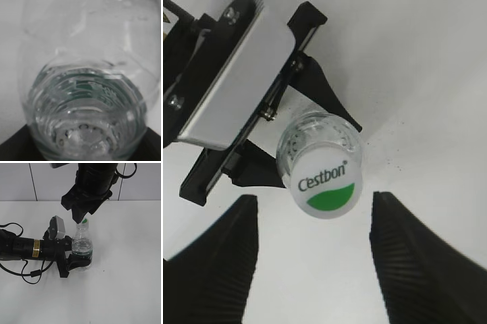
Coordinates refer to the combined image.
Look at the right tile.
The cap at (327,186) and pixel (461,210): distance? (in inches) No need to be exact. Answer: roughly 9 inches
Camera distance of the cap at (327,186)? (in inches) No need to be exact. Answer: roughly 5 inches
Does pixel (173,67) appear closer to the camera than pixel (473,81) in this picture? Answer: yes
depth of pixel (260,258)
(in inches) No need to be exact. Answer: roughly 13 inches
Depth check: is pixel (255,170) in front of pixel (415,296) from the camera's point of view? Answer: no
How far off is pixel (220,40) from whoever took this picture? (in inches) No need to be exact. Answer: roughly 5 inches
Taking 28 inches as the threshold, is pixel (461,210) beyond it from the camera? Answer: no
